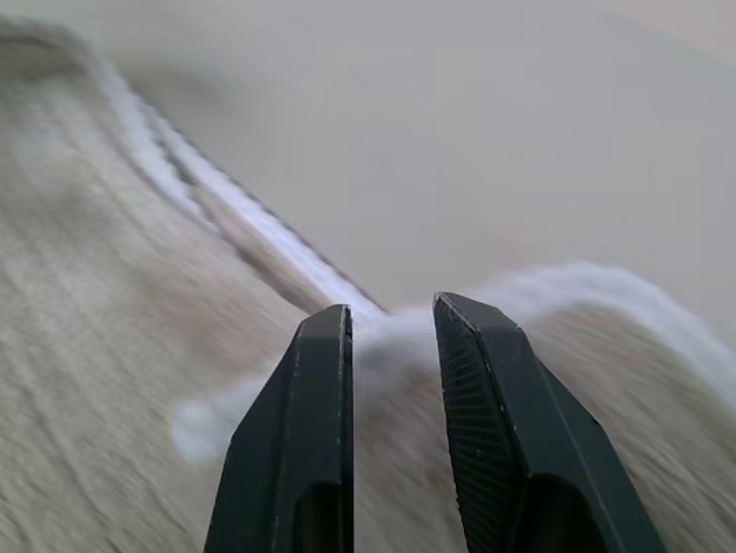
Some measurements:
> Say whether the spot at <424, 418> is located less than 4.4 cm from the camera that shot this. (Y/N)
N.
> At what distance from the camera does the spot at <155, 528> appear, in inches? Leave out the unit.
3.9
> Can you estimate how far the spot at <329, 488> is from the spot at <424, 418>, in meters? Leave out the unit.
0.038
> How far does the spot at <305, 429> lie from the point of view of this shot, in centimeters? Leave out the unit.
6.4
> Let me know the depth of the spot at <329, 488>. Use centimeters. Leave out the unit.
5.9
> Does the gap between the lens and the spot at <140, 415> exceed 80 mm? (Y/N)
Y.
